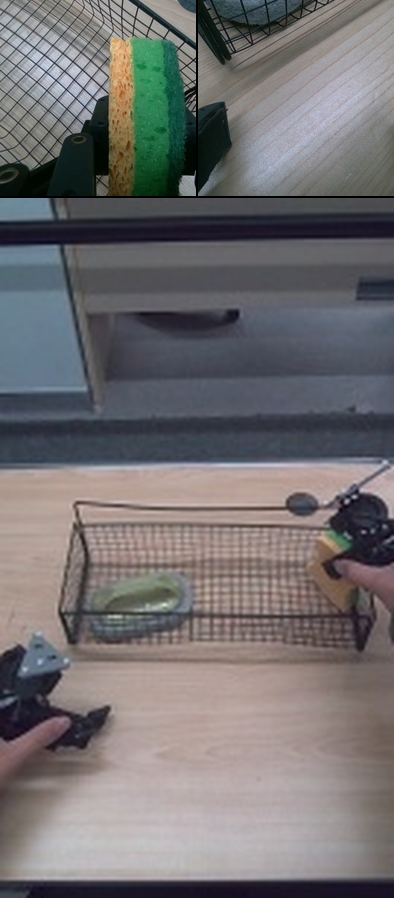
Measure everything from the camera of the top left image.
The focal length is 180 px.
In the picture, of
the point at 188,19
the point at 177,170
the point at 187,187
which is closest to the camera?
the point at 177,170

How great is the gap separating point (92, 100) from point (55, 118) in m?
0.039

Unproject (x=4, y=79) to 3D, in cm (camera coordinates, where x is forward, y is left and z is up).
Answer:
(18.7, 8.8, 1.8)

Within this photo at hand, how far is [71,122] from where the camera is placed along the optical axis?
174 millimetres

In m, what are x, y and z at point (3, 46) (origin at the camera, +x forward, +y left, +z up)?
(0.195, 0.093, 0.051)

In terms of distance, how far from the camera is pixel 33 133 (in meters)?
0.175

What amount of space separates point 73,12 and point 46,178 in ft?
0.581

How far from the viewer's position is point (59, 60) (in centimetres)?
18.8

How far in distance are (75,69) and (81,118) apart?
1.96 inches

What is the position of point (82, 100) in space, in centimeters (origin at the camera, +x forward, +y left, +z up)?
(17.8, 1.4, -0.2)

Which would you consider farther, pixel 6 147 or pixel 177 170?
pixel 6 147

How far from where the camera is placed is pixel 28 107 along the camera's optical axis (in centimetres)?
18.0

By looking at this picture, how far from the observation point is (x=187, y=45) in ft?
0.602

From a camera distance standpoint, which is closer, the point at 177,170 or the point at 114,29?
the point at 177,170

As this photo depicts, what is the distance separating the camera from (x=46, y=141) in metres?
0.173

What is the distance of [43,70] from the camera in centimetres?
18.7

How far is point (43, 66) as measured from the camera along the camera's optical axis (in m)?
0.188

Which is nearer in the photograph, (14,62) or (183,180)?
(183,180)

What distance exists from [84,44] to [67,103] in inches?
2.44

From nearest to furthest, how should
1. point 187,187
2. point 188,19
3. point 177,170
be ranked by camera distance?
1. point 177,170
2. point 187,187
3. point 188,19

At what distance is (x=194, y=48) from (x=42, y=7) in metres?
0.164

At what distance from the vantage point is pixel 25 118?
0.178 meters

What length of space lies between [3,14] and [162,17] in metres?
0.168
